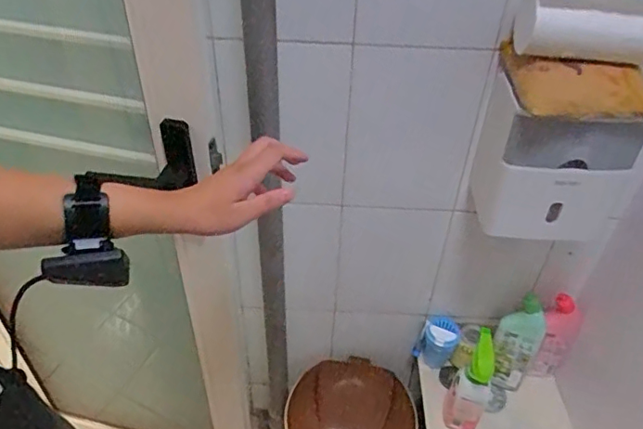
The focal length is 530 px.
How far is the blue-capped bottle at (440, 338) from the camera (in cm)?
117.3
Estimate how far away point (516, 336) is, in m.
1.07
